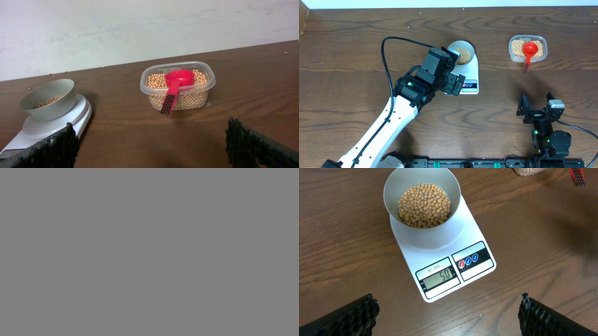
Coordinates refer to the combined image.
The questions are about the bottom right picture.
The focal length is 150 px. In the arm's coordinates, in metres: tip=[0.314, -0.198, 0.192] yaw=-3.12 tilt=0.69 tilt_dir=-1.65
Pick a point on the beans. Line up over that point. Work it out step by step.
Beans: at (423, 205)
Going straight down, the gripper lands at: (439, 293)
Error right in the picture ≈ -0.034 m
Error up in the picture ≈ 0.153 m
Picture right, in the arm's axes = (cos(yaw), sin(yaw)) = (cos(-3.12), sin(-3.12)) = (-1.000, -0.022)
Picture up, in the arm's axes = (-sin(yaw), cos(yaw)) = (0.022, -1.000)
Move = error right * picture right + error up * picture up = -0.034 * (-1.000, -0.022) + 0.153 * (0.022, -1.000) = (0.037, -0.152) m
Target = tip + move = (0.314, -0.198) + (0.037, -0.152) = (0.351, -0.350) m
Distance to move = sqrt(0.037^2 + (-0.152)^2) = 0.156 m
Lined up to begin with (within 0.02 m)? 0.156 >= 0.02, so no
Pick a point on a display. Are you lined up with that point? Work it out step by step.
Display: at (440, 275)
Going straight down, the gripper lands at: (439, 293)
Error right in the picture ≈ 0.001 m
Error up in the picture ≈ 0.033 m
Picture right, in the arm's axes = (cos(yaw), sin(yaw)) = (cos(-3.12), sin(-3.12)) = (-1.000, -0.022)
Picture up, in the arm's axes = (-sin(yaw), cos(yaw)) = (0.022, -1.000)
Move = error right * picture right + error up * picture up = 0.001 * (-1.000, -0.022) + 0.033 * (0.022, -1.000) = (0.000, -0.033) m
Target = tip + move = (0.314, -0.198) + (0.000, -0.033) = (0.314, -0.231) m
Distance to move = sqrt(0.000^2 + (-0.033)^2) = 0.033 m
Lined up (within 0.02 m)? 0.033 >= 0.02, so no
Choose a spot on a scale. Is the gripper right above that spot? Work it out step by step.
Scale: at (411, 249)
Going straight down, the gripper lands at: (439, 293)
Error right in the picture ≈ -0.054 m
Error up in the picture ≈ 0.078 m
Picture right, in the arm's axes = (cos(yaw), sin(yaw)) = (cos(-3.12), sin(-3.12)) = (-1.000, -0.022)
Picture up, in the arm's axes = (-sin(yaw), cos(yaw)) = (0.022, -1.000)
Move = error right * picture right + error up * picture up = -0.054 * (-1.000, -0.022) + 0.078 * (0.022, -1.000) = (0.056, -0.077) m
Target = tip + move = (0.314, -0.198) + (0.056, -0.077) = (0.370, -0.275) m
Distance to move = sqrt(0.056^2 + (-0.077)^2) = 0.095 m
Lined up (within 0.02 m)? 0.095 >= 0.02, so no
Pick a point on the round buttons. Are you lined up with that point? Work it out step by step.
Round buttons: at (468, 261)
Going straight down, the gripper lands at: (439, 293)
Error right in the picture ≈ 0.052 m
Error up in the picture ≈ 0.061 m
Picture right, in the arm's axes = (cos(yaw), sin(yaw)) = (cos(-3.12), sin(-3.12)) = (-1.000, -0.022)
Picture up, in the arm's axes = (-sin(yaw), cos(yaw)) = (0.022, -1.000)
Move = error right * picture right + error up * picture up = 0.052 * (-1.000, -0.022) + 0.061 * (0.022, -1.000) = (-0.051, -0.062) m
Target = tip + move = (0.314, -0.198) + (-0.051, -0.062) = (0.263, -0.260) m
Distance to move = sqrt((-0.051)^2 + (-0.062)^2) = 0.080 m
Lined up (within 0.02 m)? 0.080 >= 0.02, so no
